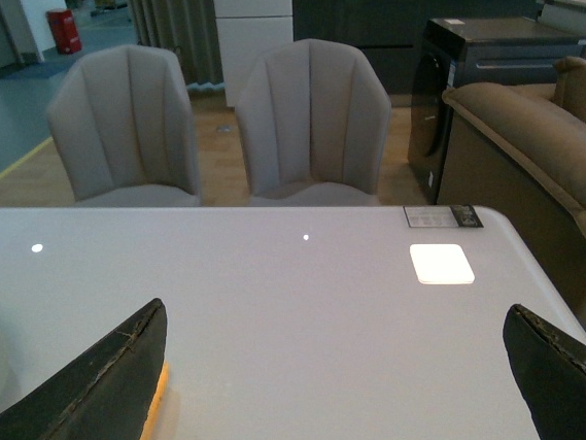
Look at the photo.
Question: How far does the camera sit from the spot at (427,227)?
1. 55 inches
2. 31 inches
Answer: 2. 31 inches

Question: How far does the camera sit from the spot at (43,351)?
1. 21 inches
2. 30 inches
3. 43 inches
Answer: 1. 21 inches

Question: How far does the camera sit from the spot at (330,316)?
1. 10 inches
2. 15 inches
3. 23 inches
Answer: 3. 23 inches

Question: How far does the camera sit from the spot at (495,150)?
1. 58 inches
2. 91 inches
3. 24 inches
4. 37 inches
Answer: 1. 58 inches

